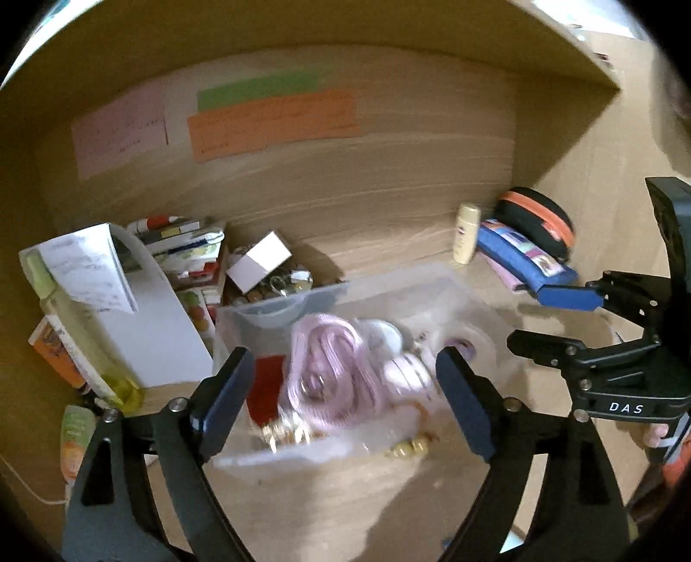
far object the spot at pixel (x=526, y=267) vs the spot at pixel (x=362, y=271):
The spot at pixel (x=362, y=271).
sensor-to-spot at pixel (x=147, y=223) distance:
257 millimetres.
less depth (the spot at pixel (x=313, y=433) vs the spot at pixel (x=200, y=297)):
The spot at pixel (x=313, y=433).
